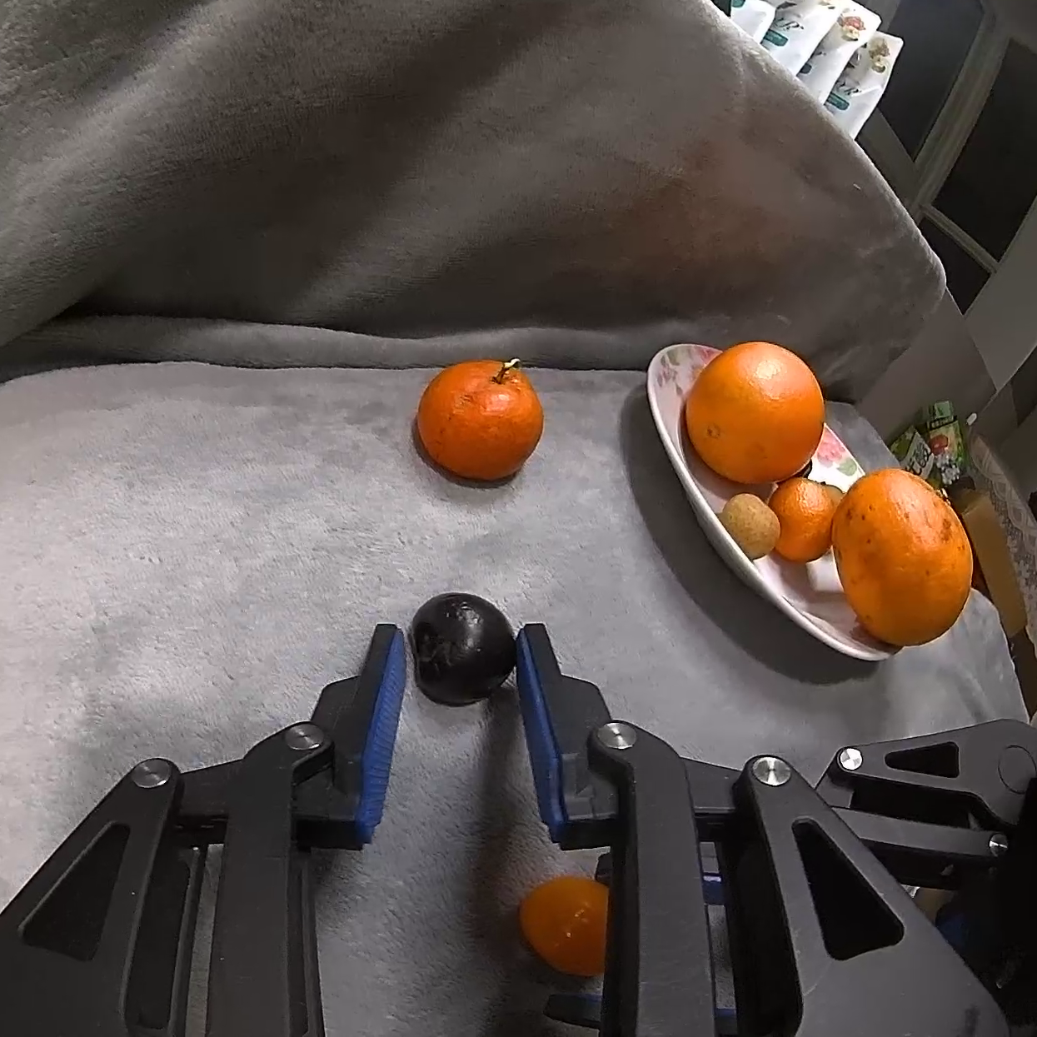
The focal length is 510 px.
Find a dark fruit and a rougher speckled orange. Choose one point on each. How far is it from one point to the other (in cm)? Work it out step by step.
Dark fruit: pixel (463, 644), depth ≈ 11.6 cm
Rougher speckled orange: pixel (481, 418), depth ≈ 15.2 cm
Difference in the image plane ≈ 5.9 cm
Depth difference = 15.2 − 11.6 = 3.6 cm
Total distance = √(difference in the image plane² + depth difference²) = √(5.9² + 3.6²) = 6.9 cm
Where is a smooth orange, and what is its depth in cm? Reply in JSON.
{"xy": [755, 403], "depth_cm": 17.7}
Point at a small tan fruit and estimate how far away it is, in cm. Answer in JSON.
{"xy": [755, 527], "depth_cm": 17.4}
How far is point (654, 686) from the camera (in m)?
0.142
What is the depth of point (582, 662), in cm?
14.0
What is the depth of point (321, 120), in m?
0.116
